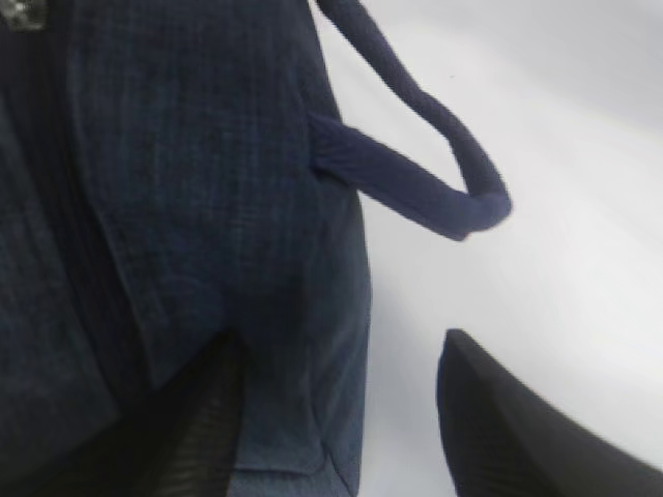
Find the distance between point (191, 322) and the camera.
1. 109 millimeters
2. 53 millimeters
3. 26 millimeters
1.
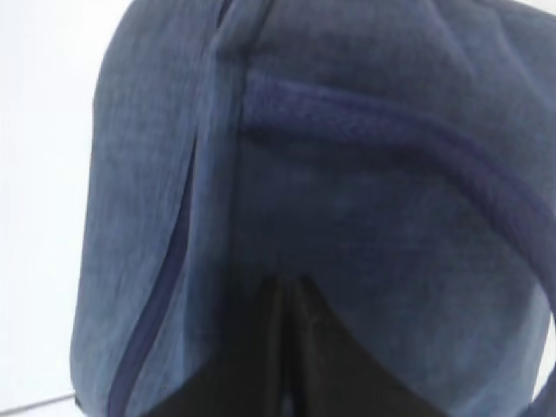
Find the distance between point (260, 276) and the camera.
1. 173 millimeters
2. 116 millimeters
2.
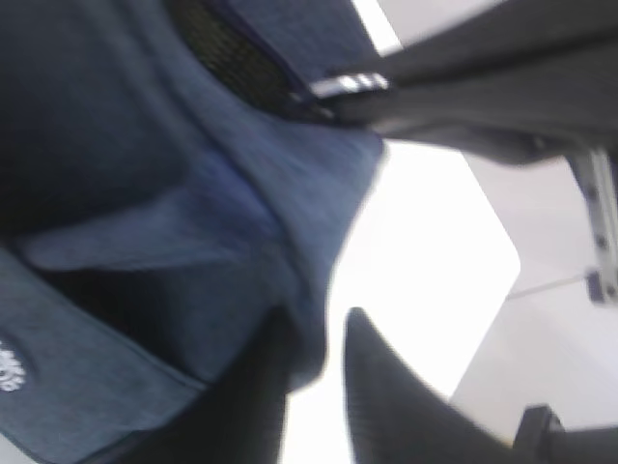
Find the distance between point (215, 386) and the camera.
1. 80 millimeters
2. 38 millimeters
1.
